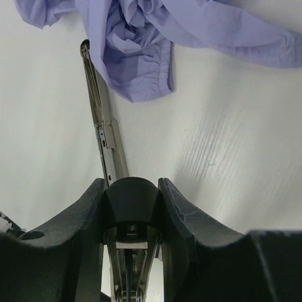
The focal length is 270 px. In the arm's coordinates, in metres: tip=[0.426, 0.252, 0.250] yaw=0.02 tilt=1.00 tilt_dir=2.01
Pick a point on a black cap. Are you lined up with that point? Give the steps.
Black cap: at (131, 198)
Going straight down, the gripper lands at: (234, 162)
Error right in the image ≈ 0.011 m (as if seen from straight overhead; perspective puts the point's pixel left of the landing spot)
Error up in the image ≈ -0.004 m
Image right, in the arm's axes = (cos(yaw), sin(yaw)) = (cos(0.02), sin(0.02)) = (1.000, 0.020)
Image up, in the arm's axes = (-sin(yaw), cos(yaw)) = (-0.020, 1.000)
Move = error right · image right + error up · image up = 0.011 · (1.000, 0.020) + (-0.004) · (-0.020, 1.000) = (0.011, -0.004) m
New position = tip + move = (0.426, 0.252) + (0.011, -0.004) = (0.437, 0.248) m
Distance to move = √(0.011² + (-0.004)²) = 0.012 m
Lined up (within 0.02 m)? 0.012 < 0.02, so yes
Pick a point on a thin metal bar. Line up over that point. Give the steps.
Thin metal bar: at (100, 119)
Going straight down, the gripper lands at: (234, 162)
Error right in the image ≈ -0.206 m
Error up in the image ≈ 0.065 m
Image right, in the arm's axes = (cos(yaw), sin(yaw)) = (cos(0.02), sin(0.02)) = (1.000, 0.020)
Image up, in the arm's axes = (-sin(yaw), cos(yaw)) = (-0.020, 1.000)
Move = error right · image right + error up · image up = -0.206 · (1.000, 0.020) + 0.065 · (-0.020, 1.000) = (-0.207, 0.061) m
New position = tip + move = (0.426, 0.252) + (-0.207, 0.061) = (0.219, 0.313) m
Distance to move = √((-0.207)² + 0.061²) = 0.216 m
Lined up before the move (within 0.02 m)? 0.216 ≥ 0.02, so no
